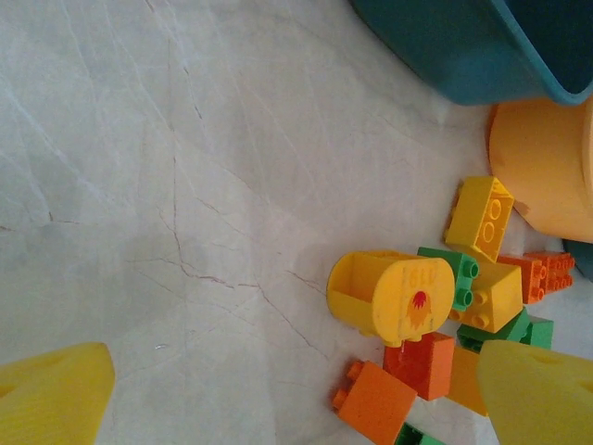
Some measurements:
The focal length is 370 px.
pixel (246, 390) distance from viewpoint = 160 millimeters
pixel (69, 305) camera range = 119 millimeters
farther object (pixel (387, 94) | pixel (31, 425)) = pixel (387, 94)
